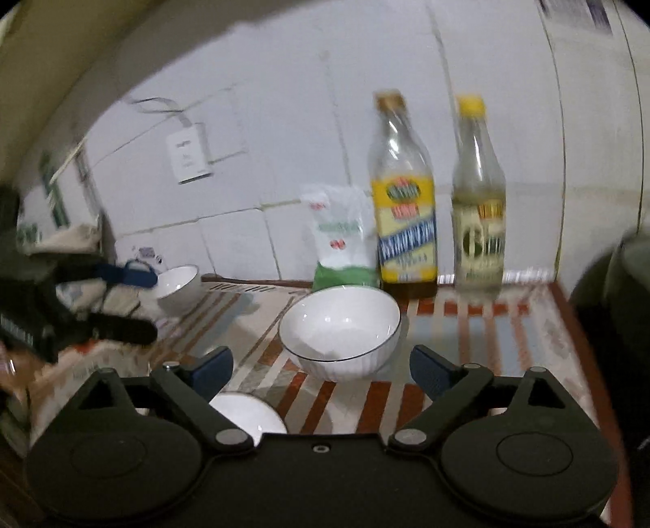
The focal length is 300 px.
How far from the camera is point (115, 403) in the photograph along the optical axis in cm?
5.9

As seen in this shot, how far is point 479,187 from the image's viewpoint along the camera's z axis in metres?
0.290

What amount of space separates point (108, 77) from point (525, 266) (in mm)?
890

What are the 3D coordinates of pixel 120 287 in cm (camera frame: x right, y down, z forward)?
(-53.7, 1.8, 68.1)

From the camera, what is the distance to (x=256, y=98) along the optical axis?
0.383 m

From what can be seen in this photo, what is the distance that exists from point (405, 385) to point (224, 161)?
16.77 inches

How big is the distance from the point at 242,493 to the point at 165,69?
61.3 cm

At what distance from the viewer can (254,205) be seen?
0.478 metres

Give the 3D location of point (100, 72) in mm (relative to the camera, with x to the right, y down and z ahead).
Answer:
(-511, -486, 430)

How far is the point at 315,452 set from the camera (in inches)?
2.11

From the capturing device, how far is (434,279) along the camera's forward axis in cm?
36.9

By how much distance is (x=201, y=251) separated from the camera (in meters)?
0.572

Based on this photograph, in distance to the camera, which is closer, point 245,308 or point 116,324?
point 116,324

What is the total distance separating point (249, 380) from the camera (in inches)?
12.21

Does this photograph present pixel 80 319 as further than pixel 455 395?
Yes

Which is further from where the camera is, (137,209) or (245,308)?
(137,209)

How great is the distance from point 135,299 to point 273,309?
372mm

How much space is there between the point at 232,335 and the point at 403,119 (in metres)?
0.351

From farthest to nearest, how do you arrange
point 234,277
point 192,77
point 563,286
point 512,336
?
point 234,277
point 192,77
point 563,286
point 512,336

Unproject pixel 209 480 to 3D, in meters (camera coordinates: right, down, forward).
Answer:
(-0.020, 0.036, 0.043)

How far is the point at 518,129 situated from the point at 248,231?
0.448 metres

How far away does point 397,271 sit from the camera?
371 millimetres

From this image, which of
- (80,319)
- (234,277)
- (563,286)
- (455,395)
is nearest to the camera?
(455,395)
